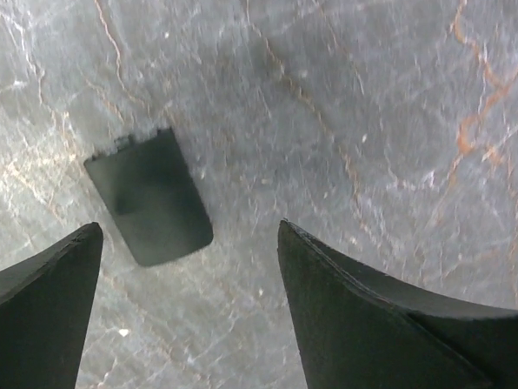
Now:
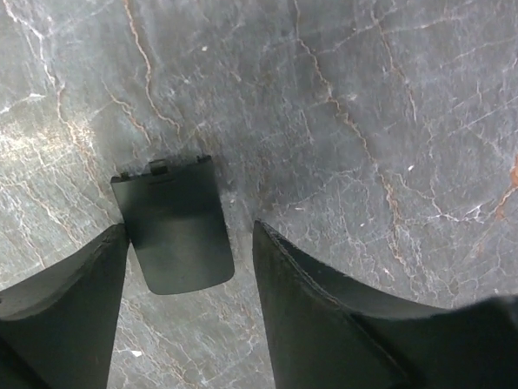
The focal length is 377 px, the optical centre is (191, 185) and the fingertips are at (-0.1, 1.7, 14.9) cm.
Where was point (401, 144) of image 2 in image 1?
[352, 116]
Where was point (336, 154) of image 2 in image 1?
[294, 128]
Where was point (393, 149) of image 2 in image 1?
[346, 121]
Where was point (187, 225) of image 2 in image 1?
[160, 198]
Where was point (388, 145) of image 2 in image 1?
[341, 118]
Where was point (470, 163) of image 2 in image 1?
[418, 132]
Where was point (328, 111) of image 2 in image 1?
[283, 88]
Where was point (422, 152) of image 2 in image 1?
[373, 123]
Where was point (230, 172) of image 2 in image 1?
[198, 148]
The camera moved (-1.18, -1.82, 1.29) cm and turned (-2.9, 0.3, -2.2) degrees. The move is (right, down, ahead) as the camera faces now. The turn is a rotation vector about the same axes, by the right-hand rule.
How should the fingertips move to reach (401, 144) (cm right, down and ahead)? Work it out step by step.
Match in image 1: (352, 116)
Lens distortion: small
Corrected for the turn = (352, 116) rotated by (2.9, -0.3, 2.2) degrees = (354, 103)
Shift in x = 354 - 401 = -47 px
Pixels from centre = 354 - 191 = 163 px
Depth = (focal length × move right - pixels from centre × move ahead) / shift = (377 × (-1.18) - 163 × 1.29) / (-47) = (-444.86 - 210.27) / (-47) = -655.13 / (-47) = 13.9 cm
Right of the camera = (x - centre x) × depth / focal length = (401 - 191) × 13.9 / 377 = 7.7 cm
Down from the camera = (y - centre y) × depth / focal length = (144 - 185) × 13.9 / 377 = -1.5 cm
From the fingertips = (right, down, depth) - fingertips = (7.7, -1.5, 13.9) - (-0.1, 1.7, 14.9) = (7.8, -3.2, -1.0) cm
Between the fingers? no
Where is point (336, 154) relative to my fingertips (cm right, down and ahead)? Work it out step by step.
Match in image 1: (294, 128)
Lens distortion: small
Corrected for the turn = (294, 128) rotated by (2.9, -0.3, 2.2) degrees = (295, 112)
Shift in y = 112 - 154 = -42 px
Pixels from centre = 112 - 185 = -73 px
Depth = (focal length × move down - pixels from centre × move ahead) / shift = (377 × (-1.82) - (-73) × 1.29) / (-42) = (-686.14 - (-94.17)) / (-42) = -591.97 / (-42) = 14.1 cm
Right of the camera = (x - centre x) × depth / focal length = (336 - 191) × 14.1 / 377 = 5.4 cm
Down from the camera = (y - centre y) × depth / focal length = (154 - 185) × 14.1 / 377 = -1.2 cm
From the fingertips = (right, down, depth) - fingertips = (5.4, -1.2, 14.1) - (-0.1, 1.7, 14.9) = (5.5, -2.9, -0.8) cm
Between the fingers? no
